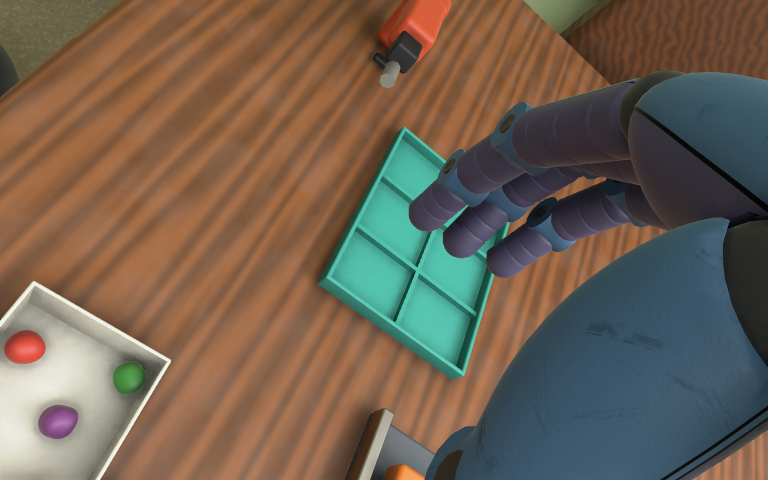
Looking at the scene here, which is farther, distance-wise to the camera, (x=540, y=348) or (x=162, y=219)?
(x=162, y=219)

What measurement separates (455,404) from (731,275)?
0.596m

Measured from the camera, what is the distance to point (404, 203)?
716 mm

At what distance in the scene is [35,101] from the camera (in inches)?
20.80

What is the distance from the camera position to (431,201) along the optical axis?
21.5cm

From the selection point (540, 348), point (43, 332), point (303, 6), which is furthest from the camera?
point (303, 6)

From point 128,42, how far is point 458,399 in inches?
18.99

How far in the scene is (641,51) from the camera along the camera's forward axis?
3.654ft

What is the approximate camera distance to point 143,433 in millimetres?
474

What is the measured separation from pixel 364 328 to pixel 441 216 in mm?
421

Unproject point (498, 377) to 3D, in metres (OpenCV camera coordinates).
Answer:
(0.127, 0.153, 0.699)

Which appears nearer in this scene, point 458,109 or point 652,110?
point 652,110

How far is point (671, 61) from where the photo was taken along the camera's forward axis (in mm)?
1109

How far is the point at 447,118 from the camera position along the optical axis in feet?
2.726

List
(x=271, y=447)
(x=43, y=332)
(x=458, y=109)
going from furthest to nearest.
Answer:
(x=458, y=109) > (x=271, y=447) > (x=43, y=332)

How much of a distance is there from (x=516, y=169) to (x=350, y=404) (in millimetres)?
438

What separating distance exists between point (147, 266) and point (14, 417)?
0.488ft

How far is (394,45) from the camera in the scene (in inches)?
25.50

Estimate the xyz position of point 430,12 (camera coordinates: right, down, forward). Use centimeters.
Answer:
(5.2, -25.7, 71.0)

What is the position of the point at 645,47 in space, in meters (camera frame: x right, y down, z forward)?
(0.460, -0.338, 1.106)

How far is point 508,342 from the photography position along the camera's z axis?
2.395 ft

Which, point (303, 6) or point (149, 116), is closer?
point (149, 116)
